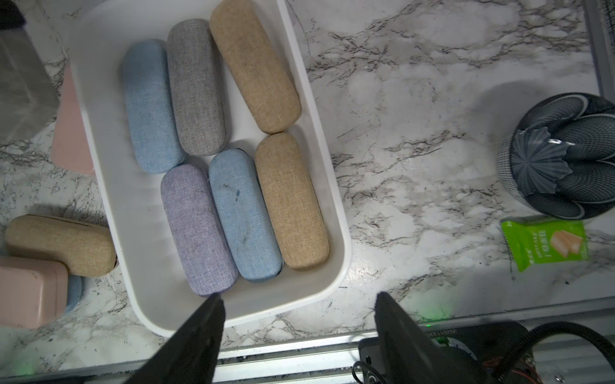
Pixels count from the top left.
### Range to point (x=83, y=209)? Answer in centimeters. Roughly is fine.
33 cm.

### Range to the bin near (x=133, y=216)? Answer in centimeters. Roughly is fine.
26 cm.

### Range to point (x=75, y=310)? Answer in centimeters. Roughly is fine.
32 cm.

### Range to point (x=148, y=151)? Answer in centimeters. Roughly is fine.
27 cm.

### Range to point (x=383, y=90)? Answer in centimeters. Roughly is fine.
29 cm.

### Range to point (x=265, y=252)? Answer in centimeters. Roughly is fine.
26 cm.

